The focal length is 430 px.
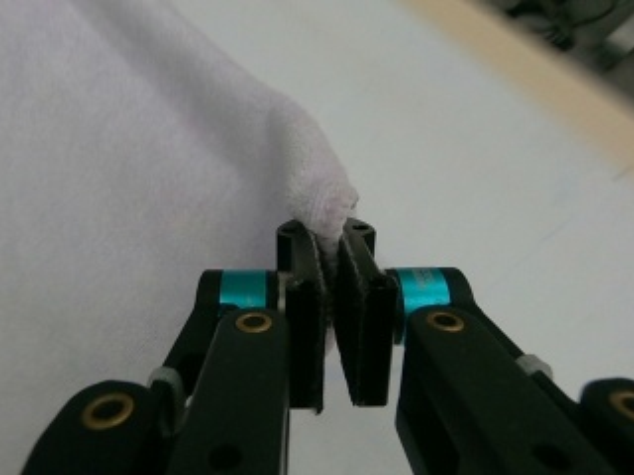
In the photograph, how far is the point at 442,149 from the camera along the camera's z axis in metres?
0.263

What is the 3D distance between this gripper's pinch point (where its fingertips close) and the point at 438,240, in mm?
138

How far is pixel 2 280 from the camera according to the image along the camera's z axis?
0.625ft

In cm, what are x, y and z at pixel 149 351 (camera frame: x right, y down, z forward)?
(-7.5, 5.1, 18.6)

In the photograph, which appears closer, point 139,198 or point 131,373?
point 131,373

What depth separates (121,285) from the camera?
0.198 meters

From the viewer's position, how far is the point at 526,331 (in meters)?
0.217

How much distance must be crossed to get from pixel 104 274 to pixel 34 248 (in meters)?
0.038

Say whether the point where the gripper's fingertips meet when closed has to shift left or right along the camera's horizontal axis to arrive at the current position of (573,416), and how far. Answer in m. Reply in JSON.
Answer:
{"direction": "right", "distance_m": 0.037}

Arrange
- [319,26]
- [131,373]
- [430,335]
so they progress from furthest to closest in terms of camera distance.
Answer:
[319,26]
[131,373]
[430,335]

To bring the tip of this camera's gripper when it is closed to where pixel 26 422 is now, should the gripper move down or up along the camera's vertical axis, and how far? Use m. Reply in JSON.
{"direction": "down", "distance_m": 0.068}

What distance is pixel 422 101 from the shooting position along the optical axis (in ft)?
0.914

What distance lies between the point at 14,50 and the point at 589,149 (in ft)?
1.199

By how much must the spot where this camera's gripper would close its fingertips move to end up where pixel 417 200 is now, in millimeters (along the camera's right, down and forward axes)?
(57, -29, 131)

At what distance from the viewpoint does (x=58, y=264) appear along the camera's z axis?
0.198 meters

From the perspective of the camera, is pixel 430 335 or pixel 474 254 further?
pixel 474 254

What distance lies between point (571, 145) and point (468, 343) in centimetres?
25.6

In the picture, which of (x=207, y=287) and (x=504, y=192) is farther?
(x=504, y=192)

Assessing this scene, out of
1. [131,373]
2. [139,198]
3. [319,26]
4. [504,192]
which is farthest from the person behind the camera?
[319,26]

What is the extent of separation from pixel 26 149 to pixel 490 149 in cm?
26.9

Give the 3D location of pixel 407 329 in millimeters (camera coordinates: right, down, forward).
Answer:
(15, 16, 75)

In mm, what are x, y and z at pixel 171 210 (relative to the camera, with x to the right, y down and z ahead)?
(-75, -14, 215)

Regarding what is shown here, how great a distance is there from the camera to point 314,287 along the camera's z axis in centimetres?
8.5

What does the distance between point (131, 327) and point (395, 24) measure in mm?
260

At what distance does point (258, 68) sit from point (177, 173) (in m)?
0.096

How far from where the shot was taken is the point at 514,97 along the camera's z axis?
287mm

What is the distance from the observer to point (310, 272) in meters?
0.090
